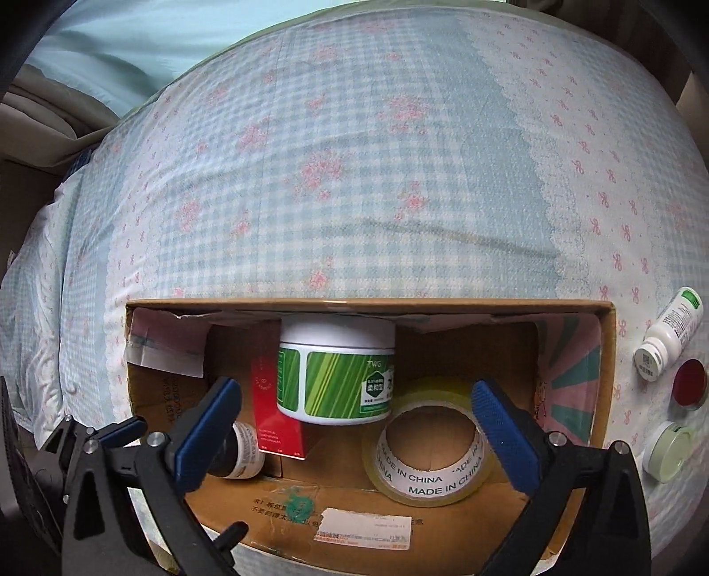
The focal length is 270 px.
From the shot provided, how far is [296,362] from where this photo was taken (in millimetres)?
133

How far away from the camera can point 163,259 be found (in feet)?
0.895

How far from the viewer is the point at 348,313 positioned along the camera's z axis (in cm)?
12.8

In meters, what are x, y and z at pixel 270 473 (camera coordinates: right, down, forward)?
(-0.081, 0.162, 0.213)

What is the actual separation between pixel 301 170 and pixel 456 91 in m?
0.183

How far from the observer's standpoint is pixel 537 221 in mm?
180

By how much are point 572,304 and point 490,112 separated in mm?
214

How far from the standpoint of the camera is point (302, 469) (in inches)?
8.33

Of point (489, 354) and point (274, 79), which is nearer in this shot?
point (489, 354)

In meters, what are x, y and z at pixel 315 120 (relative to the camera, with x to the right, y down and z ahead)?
(-0.041, -0.189, 0.233)

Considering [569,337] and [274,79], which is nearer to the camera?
[569,337]

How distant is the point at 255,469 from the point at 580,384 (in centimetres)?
24.7

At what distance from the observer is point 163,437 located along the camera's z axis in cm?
6.5

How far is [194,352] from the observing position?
216mm

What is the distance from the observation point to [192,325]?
0.213 metres

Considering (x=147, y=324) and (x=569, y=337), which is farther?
(x=147, y=324)

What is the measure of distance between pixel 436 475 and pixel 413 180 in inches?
9.58

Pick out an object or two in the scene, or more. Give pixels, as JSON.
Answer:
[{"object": "white bottle", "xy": [672, 339]}, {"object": "pale green lidded pot", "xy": [669, 451]}, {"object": "red round cap", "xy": [688, 380]}, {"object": "red carton", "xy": [276, 412]}]
